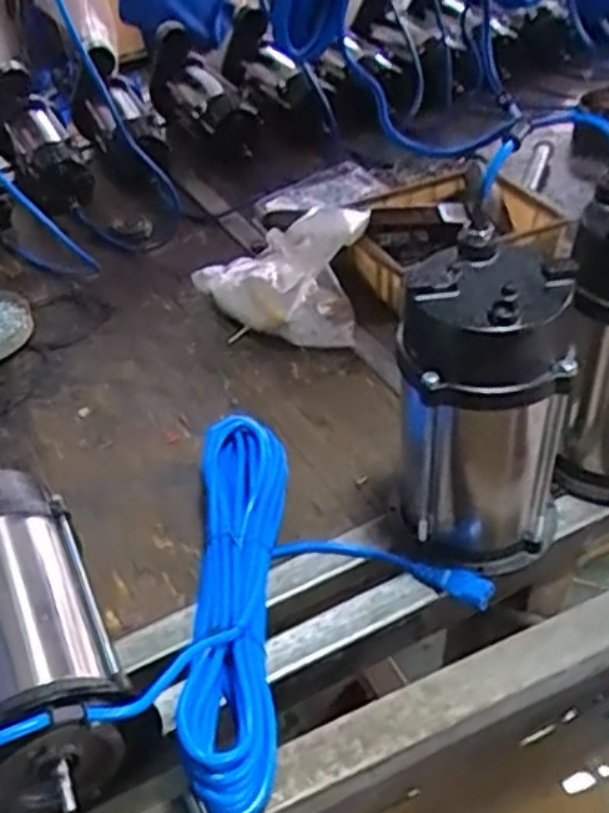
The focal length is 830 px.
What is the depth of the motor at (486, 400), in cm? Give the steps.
Edges: (486, 229), (486, 574)
Actual size ≈ 27.2 cm
Apparent size = 574 − 229 = 345 px
Distance = focal length × actual size / apparent size = 830 × 27.2 / 345 = 65.4 cm
